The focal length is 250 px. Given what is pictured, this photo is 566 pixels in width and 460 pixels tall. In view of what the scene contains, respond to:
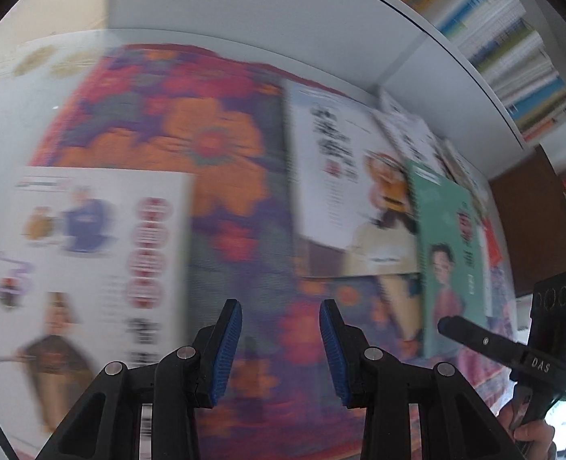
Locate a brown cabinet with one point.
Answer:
(533,216)

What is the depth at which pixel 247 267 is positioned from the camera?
18.1cm

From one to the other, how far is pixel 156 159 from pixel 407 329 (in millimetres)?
284

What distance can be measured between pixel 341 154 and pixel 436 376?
227mm

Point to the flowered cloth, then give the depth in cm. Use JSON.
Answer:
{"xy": [218, 142], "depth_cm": 20.8}

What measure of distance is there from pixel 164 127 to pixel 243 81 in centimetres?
11.8

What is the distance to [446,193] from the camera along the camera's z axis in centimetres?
29.0

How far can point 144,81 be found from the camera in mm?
203

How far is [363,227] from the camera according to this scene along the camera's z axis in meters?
0.227

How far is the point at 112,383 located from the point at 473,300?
0.383 metres

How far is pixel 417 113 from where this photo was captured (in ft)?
1.417

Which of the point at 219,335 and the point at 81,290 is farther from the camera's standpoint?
the point at 81,290

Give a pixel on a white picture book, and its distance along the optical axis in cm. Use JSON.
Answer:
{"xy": [92, 264], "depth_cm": 12.6}

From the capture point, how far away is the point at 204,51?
0.855 feet

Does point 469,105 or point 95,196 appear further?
point 469,105

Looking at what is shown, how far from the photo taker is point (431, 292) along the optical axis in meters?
0.230

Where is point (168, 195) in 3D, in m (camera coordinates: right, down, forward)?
(-0.083, -0.026, 0.168)

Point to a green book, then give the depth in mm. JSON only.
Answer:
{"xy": [444, 256], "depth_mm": 252}

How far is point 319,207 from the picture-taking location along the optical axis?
21.9 cm

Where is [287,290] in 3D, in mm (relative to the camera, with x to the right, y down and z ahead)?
(3, 46, 186)

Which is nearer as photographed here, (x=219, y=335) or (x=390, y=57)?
(x=219, y=335)
